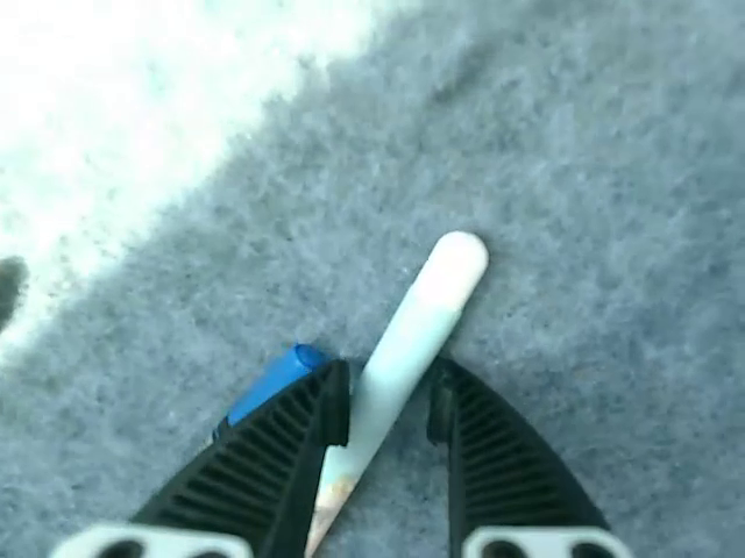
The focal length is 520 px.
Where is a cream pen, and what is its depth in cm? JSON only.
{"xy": [425, 302], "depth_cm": 10.8}
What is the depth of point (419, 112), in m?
0.101
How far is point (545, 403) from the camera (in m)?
0.127
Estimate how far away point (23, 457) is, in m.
0.138
